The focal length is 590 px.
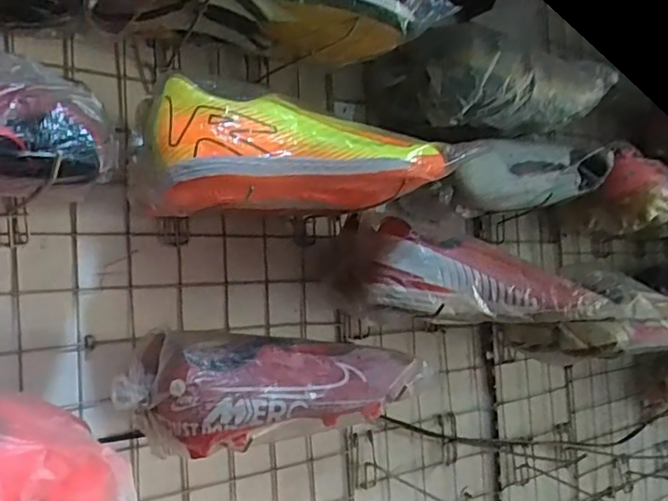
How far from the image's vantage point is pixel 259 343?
20.01 inches

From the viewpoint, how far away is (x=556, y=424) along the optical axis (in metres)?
0.931

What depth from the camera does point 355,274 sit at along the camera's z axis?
1.946ft

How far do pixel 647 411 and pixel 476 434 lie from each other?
46.2 centimetres

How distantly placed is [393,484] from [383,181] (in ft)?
1.325

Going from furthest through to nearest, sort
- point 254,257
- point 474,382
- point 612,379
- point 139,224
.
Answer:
1. point 612,379
2. point 474,382
3. point 254,257
4. point 139,224

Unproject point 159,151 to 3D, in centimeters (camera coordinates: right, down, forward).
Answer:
(-13.1, -7.4, 44.4)

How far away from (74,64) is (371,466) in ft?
1.799

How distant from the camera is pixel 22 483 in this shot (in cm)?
34.0

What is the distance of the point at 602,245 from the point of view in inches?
39.32

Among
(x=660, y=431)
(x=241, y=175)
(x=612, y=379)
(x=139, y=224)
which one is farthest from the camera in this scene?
(x=660, y=431)

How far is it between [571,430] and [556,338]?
0.279 meters

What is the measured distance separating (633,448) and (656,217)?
19.74 inches

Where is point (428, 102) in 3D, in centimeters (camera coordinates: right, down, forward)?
(10.6, -16.6, 66.1)

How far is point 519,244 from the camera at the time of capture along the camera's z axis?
2.972 ft

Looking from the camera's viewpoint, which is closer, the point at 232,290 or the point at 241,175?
the point at 241,175

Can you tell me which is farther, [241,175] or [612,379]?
[612,379]

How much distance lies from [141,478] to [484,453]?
476mm

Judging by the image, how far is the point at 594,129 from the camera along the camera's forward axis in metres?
0.978

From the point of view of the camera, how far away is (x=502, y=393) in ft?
2.825

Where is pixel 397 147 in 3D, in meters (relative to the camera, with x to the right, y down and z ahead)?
(0.055, -0.089, 0.509)

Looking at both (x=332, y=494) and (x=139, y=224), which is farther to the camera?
(x=332, y=494)

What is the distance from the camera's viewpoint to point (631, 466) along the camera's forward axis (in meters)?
1.015
